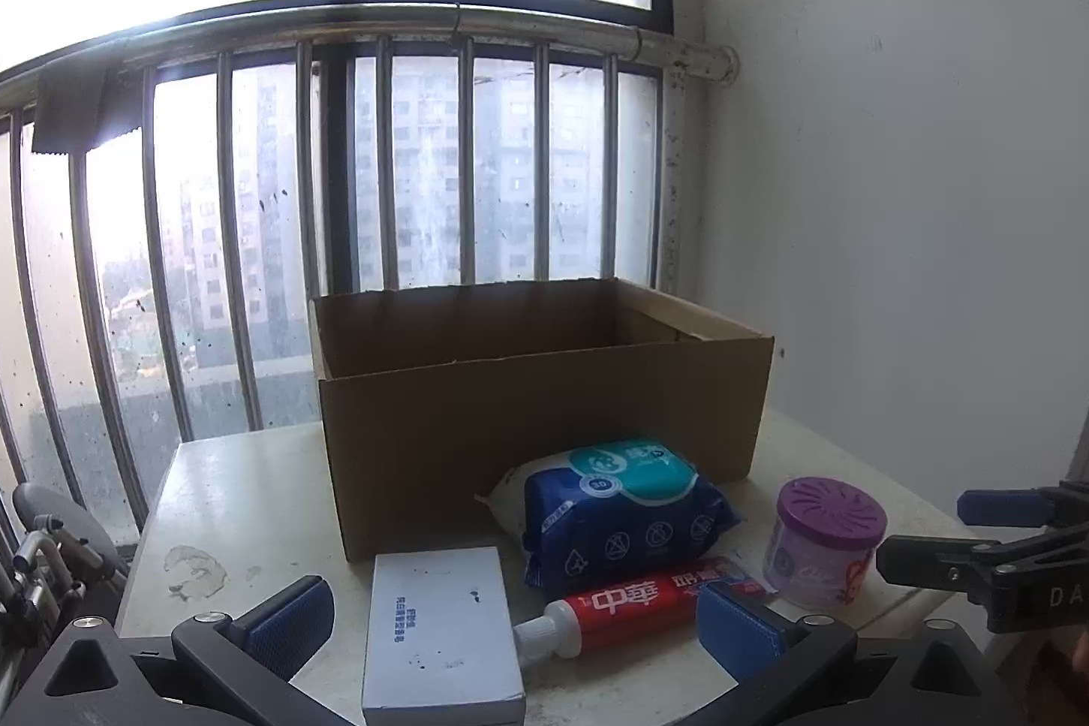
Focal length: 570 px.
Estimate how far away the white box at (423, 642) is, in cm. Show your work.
True size: about 5.7 cm
Opposite edges: (366, 647), (513, 636)
Size in the image = sqrt((513 - 366)^2 + (647 - 636)^2) = 147 px
Depth = focal length * true size / size in the image = 570 * 5.7 / 147 = 22.1 cm
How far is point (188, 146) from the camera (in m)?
0.637
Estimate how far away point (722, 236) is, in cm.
87.1
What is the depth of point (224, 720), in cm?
6.2
